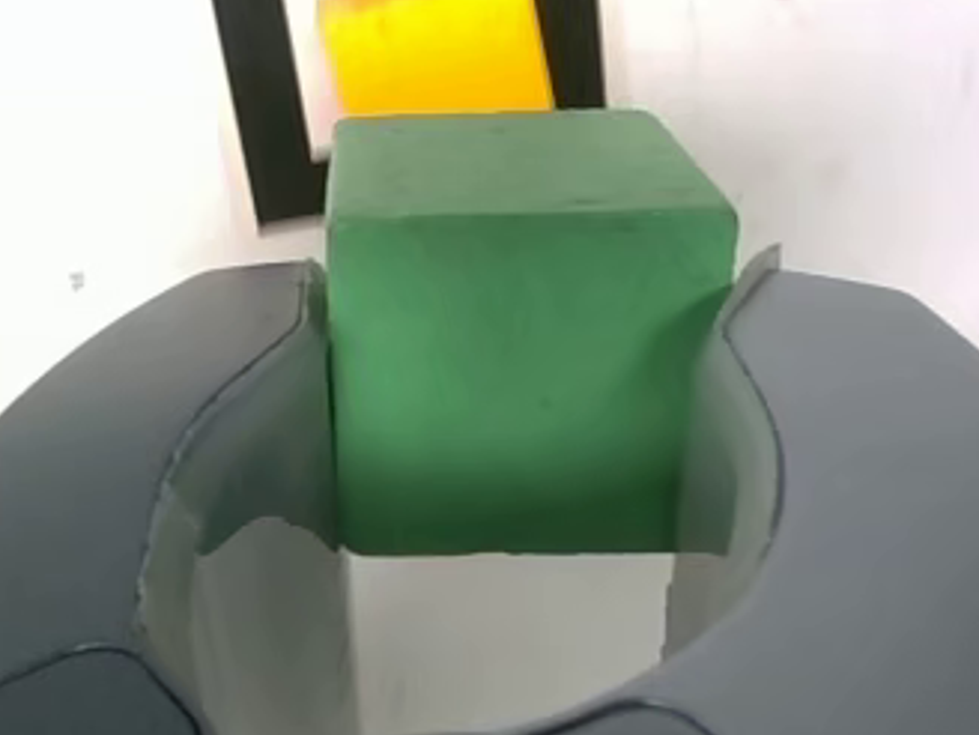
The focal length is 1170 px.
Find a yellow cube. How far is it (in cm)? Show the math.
Location: (434, 37)
Endpoints: (330, 65), (534, 24)
Apparent size = √((534 - 330)² + (65 - 24)²) = 208 px
Actual size ≈ 3.9 cm
Distance from the camera = focal length · actual size / apparent size = 1170 · 3.9 / 208 = 21.9 cm
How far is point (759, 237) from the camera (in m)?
0.326
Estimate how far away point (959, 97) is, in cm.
31.1
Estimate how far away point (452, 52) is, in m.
0.221
